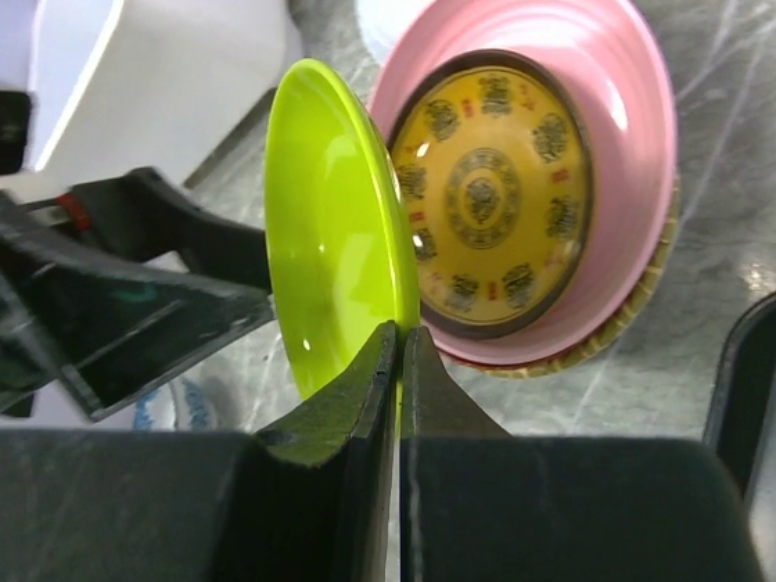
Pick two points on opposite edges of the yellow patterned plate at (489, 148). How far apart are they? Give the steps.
Physical size ≈ 14.5 cm
Edges: (469, 52), (526, 325)
Size in the image = √((526 − 469)² + (325 − 52)²) = 279 px
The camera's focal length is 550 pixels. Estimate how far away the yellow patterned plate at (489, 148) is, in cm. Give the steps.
Distance from the camera = focal length × physical size / size in the image = 550 × 14.5 / 279 = 28.6 cm
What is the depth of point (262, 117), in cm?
57.6
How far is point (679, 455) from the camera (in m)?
0.033
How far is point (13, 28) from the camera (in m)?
0.663
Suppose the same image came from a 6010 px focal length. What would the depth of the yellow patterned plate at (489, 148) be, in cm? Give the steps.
Distance from the camera = focal length × physical size / size in the image = 6010 × 14.5 / 279 = 312.3 cm
